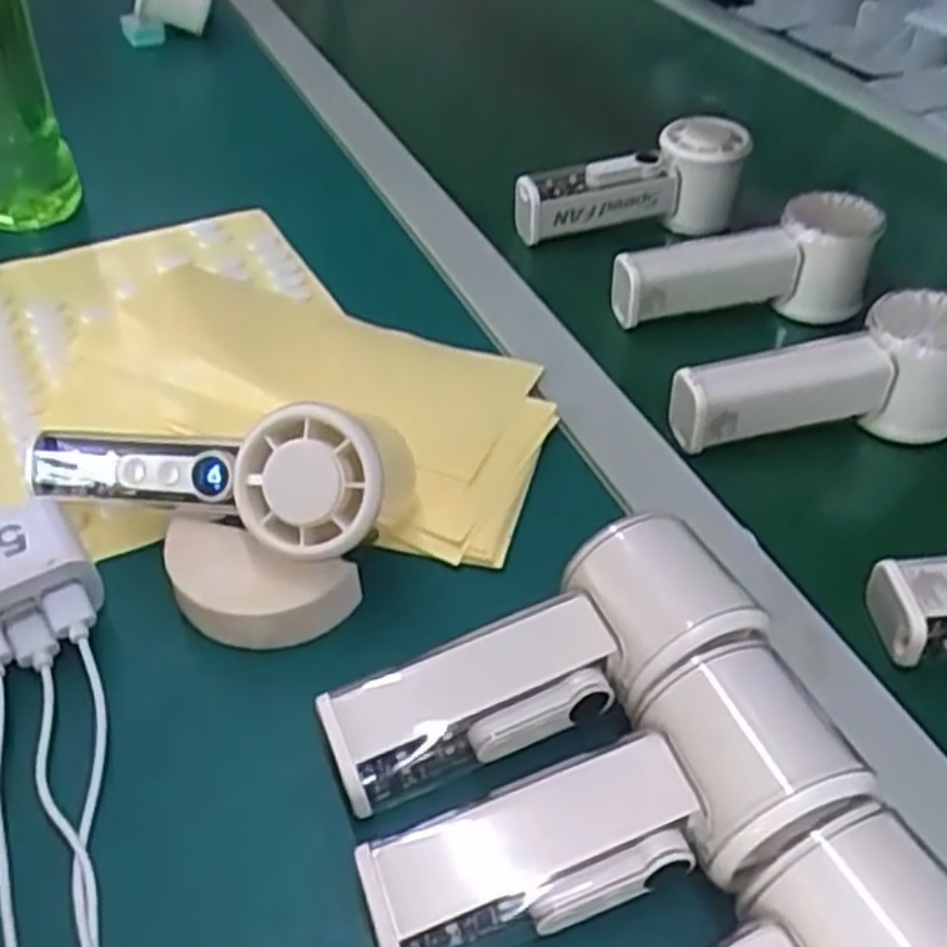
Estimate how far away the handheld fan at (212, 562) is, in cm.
35.2
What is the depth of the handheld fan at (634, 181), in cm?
58.4
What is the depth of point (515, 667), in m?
0.28
